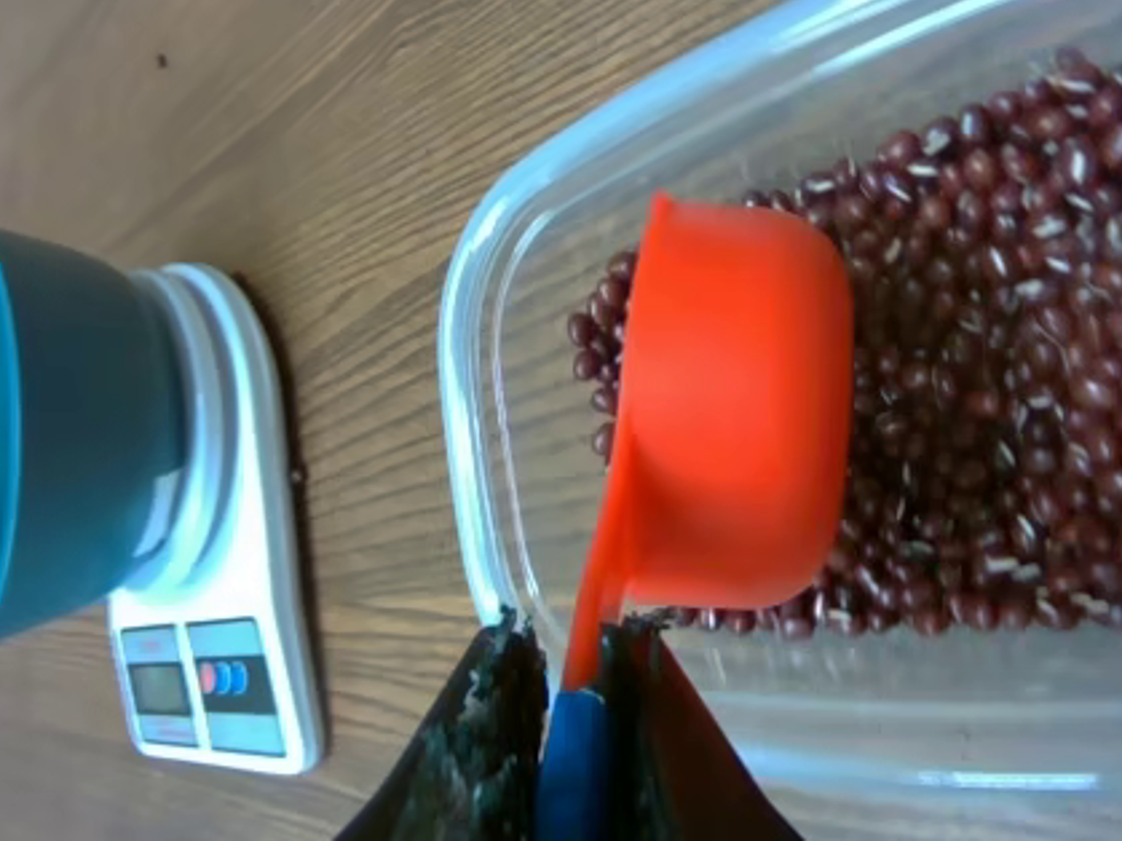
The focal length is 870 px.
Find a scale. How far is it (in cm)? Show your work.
Pixel: (207, 614)
Endpoints: (165, 269), (227, 763)
Size in the image = √((227 − 165)² + (763 − 269)²) = 498 px
Real size ≈ 21.0 cm
Depth = focal length × real size ÷ size in the image = 870 × 21.0 ÷ 498 = 36.7 cm
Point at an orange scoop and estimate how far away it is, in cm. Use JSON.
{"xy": [718, 518], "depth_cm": 12.5}
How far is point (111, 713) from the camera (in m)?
0.48
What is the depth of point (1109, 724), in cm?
16.7
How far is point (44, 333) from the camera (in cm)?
29.5
